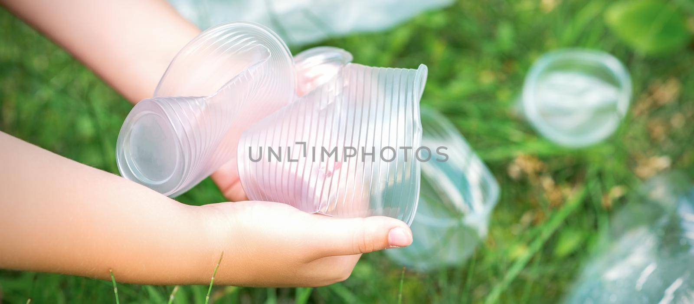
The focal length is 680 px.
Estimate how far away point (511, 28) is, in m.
0.539
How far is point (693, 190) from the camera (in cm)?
41.7
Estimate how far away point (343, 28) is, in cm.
49.2
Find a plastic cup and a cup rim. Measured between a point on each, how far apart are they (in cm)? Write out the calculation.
Plastic cup: pixel (342, 145), depth ≈ 26.6 cm
Cup rim: pixel (586, 57), depth ≈ 52.4 cm
Difference across the image ≈ 19.9 cm
Depth difference = 52.4 − 26.6 = 25.8 cm
Distance = √(difference across the image² + depth difference²) = √(19.9² + 25.8²) = 32.6 cm
